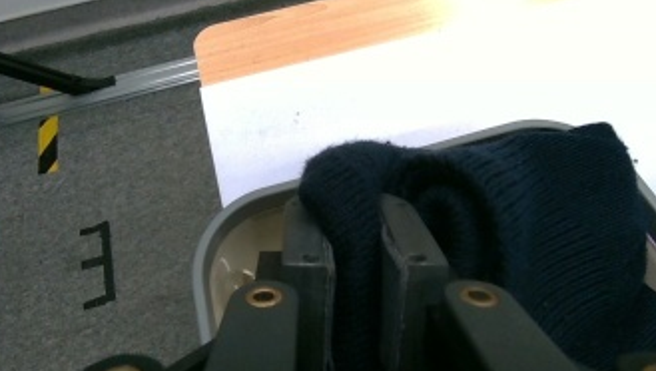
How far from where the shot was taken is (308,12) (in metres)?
0.415

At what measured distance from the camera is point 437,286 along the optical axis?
79mm

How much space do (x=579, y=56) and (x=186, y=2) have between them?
1242 mm

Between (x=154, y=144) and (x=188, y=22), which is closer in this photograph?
(x=154, y=144)

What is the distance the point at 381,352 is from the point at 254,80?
289mm

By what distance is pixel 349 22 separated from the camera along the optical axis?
40.7cm

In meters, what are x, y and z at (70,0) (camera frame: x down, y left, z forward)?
(-0.528, 0.736, 1.200)

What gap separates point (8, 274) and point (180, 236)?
38.8cm

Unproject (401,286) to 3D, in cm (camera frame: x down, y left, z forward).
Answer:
(1.8, -1.3, 7.9)

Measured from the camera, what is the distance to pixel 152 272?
900mm

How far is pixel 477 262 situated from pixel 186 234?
0.905 metres

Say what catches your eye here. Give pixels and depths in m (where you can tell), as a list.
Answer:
- yellow-and-black marker (48,144): 1.074 m
- sweater (515,212)

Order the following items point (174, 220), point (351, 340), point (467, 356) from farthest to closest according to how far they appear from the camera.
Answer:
point (174, 220)
point (351, 340)
point (467, 356)

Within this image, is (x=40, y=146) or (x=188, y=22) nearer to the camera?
(x=40, y=146)

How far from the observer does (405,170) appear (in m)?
0.124

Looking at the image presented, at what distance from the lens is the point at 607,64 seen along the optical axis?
1.148 feet

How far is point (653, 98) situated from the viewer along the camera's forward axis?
332mm

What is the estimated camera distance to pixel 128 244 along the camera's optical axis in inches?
36.71
